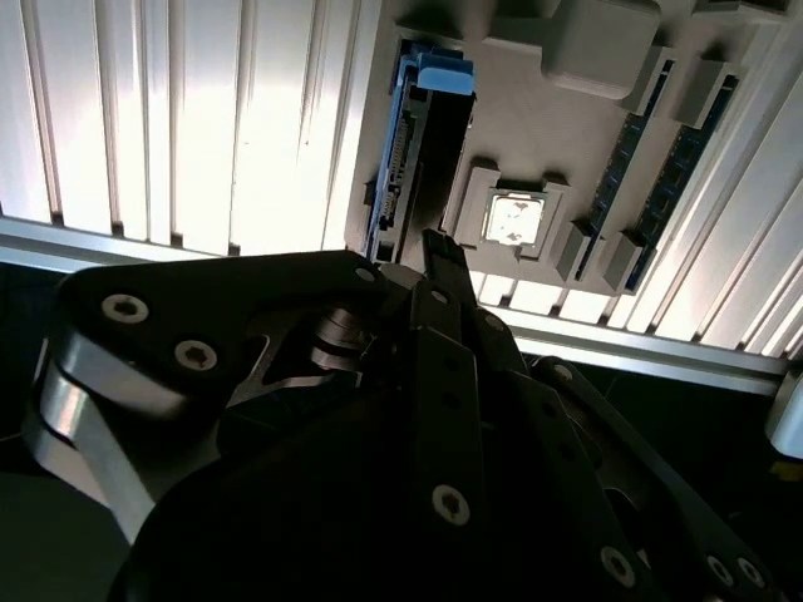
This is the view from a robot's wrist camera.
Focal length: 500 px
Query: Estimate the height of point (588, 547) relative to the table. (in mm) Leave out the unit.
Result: 278
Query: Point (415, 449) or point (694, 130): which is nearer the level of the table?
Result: point (694, 130)
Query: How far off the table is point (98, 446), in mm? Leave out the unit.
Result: 267
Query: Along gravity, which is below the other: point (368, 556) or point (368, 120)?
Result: point (368, 120)
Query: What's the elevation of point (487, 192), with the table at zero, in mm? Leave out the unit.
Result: 16
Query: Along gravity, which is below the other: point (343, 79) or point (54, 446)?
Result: point (343, 79)
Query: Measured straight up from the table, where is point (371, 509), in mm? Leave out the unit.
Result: 274
